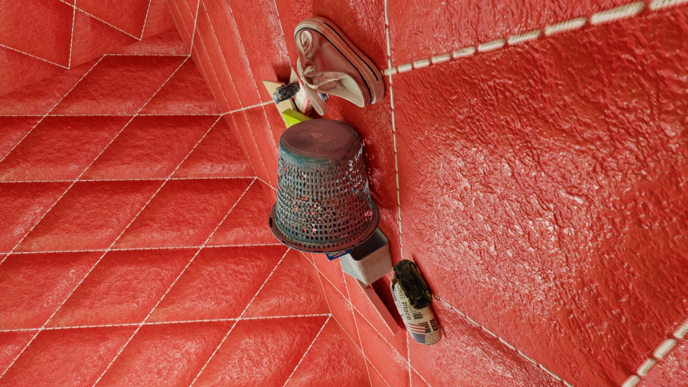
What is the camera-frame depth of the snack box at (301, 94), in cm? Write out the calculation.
Edges: (291, 66), (311, 113)
Real span parallel to the image plane ≈ 11.5 cm
Span in the image = √((311 - 291)² + (113 - 66)²) = 51 px
Focal length ≈ 490 px
Depth = focal length · real span / span in the image = 490 · 11.5 / 51 = 110.5 cm
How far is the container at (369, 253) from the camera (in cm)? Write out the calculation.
Edges: (343, 272), (386, 237)
Real span parallel to the image plane ≈ 12.8 cm
Span in the image = √((386 - 343)² + (272 - 237)²) = 55 px
Depth = focal length · real span / span in the image = 490 · 12.8 / 55 = 114.0 cm
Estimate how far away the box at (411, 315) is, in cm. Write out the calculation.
Edges: (398, 282), (428, 344)
Real span parallel to the image plane ≈ 14.7 cm
Span in the image = √((428 - 398)² + (344 - 282)²) = 69 px
Depth = focal length · real span / span in the image = 490 · 14.7 / 69 = 104.4 cm
